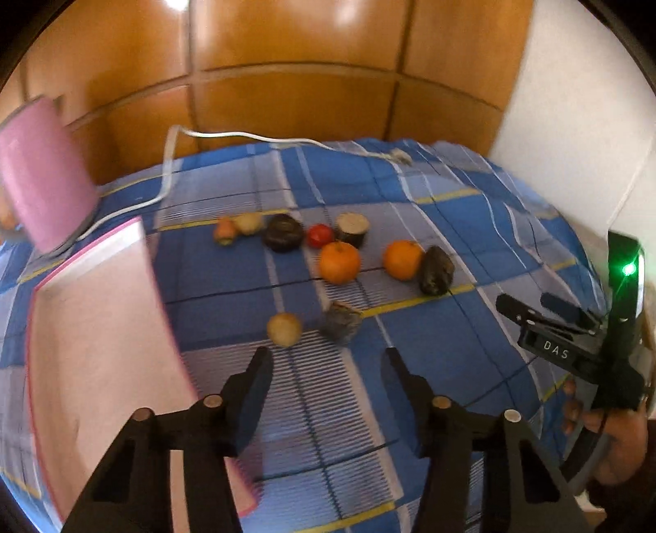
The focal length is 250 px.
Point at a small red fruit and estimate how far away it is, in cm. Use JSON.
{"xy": [320, 235], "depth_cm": 24.2}
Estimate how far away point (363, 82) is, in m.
0.354
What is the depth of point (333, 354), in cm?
18.6
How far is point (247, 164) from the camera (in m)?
0.342
